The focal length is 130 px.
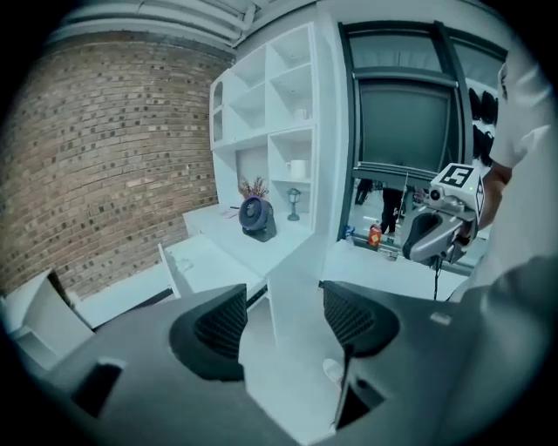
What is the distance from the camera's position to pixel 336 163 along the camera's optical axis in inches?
28.76

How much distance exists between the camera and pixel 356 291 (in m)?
0.064

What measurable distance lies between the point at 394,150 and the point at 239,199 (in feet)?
4.630

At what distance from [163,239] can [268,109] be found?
4.261 feet

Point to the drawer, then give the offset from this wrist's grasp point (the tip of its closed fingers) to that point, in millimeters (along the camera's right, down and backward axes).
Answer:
(205, 262), offset (-410, 161, -505)

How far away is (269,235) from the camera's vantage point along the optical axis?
584 mm

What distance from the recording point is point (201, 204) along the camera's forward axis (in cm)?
118.5

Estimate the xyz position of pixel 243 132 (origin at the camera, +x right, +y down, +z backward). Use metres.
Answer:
(-0.309, -0.713, -0.916)

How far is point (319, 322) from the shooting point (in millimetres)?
923

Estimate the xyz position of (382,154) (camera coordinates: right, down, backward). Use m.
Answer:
(0.791, -0.533, -0.830)

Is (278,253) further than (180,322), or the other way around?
(278,253)

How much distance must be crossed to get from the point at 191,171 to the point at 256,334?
1470 mm

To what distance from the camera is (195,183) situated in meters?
1.088

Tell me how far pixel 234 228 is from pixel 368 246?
1.124 m

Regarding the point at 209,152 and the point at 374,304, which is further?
the point at 209,152

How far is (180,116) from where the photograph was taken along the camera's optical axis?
0.776 m

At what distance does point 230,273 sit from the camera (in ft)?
1.804

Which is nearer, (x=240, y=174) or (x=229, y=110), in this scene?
(x=229, y=110)
